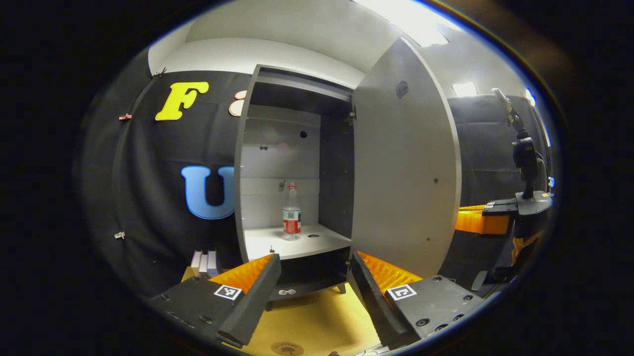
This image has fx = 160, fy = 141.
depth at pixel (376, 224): 16.3 in
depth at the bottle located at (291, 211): 20.4 in
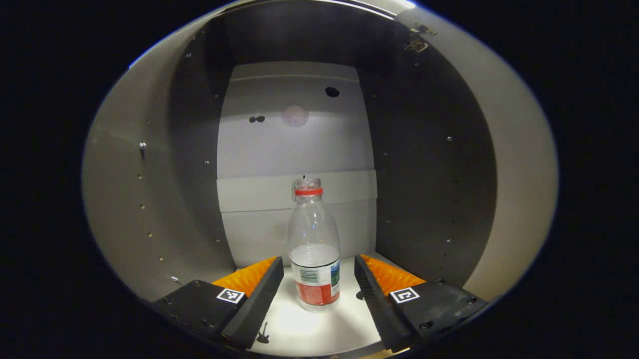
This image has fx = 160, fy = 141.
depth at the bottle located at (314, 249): 6.3 in
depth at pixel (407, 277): 3.3 in
